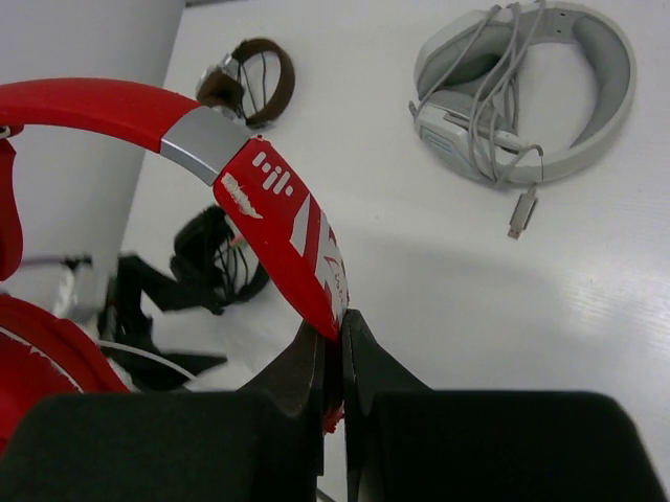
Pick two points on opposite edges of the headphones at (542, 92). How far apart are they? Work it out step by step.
Actual size ≈ 19.7 cm
Opposite edges: (418, 92), (633, 92)
Apparent size = 633 - 418 = 215 px
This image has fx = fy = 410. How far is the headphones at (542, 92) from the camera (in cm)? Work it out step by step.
Distance = focal length × actual size / apparent size = 410 × 19.7 / 215 = 37.6 cm
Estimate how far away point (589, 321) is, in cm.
39.5
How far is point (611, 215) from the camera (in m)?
0.395
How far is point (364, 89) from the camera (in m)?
0.576
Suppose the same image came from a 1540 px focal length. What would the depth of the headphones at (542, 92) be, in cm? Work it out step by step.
Distance = focal length × actual size / apparent size = 1540 × 19.7 / 215 = 141.1 cm
